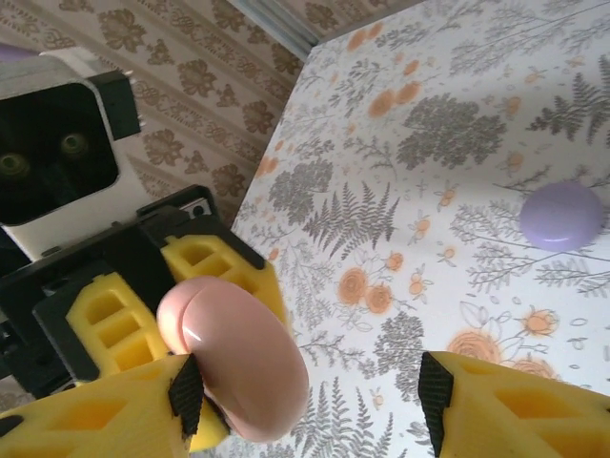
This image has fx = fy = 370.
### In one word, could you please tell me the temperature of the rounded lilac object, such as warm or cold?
Unknown

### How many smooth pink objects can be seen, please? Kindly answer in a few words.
Just one

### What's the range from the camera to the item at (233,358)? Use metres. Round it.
Roughly 0.09 m.

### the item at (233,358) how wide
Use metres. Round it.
That'd be about 0.02 m.

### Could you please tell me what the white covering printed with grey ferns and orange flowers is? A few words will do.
A patterned tablecloth

